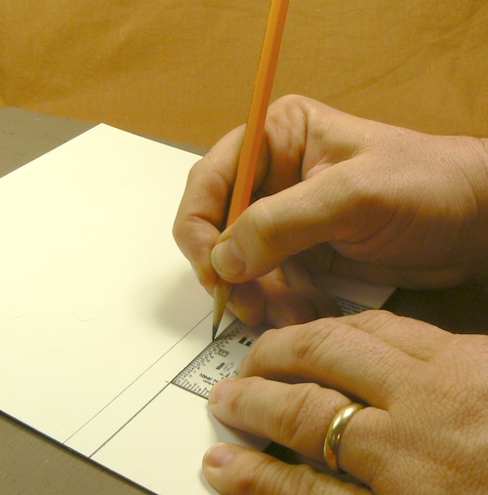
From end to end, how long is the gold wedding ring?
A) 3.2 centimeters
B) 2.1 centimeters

B) 2.1 centimeters

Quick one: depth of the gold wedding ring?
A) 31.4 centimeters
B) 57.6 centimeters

A) 31.4 centimeters

